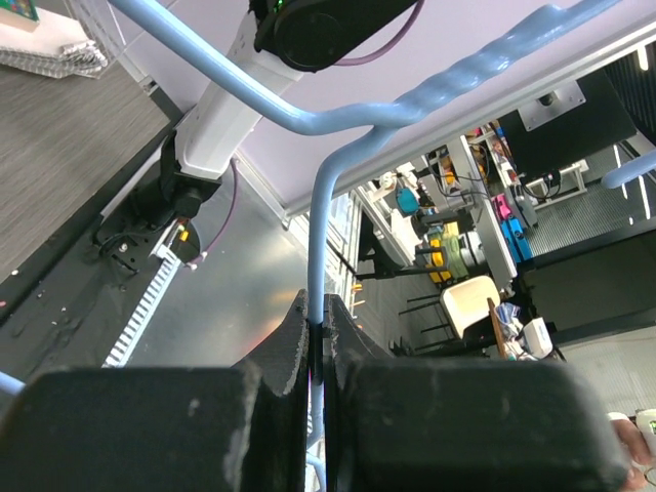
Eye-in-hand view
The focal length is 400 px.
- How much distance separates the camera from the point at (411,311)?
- 388.0 centimetres from the camera.
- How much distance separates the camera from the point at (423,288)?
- 454.2 centimetres from the camera.
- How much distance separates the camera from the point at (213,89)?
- 41.2 centimetres from the camera.
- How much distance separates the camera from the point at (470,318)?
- 358.8 centimetres from the camera.
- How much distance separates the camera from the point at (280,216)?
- 90.3 centimetres from the camera.
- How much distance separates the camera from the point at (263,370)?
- 7.6 centimetres from the camera.
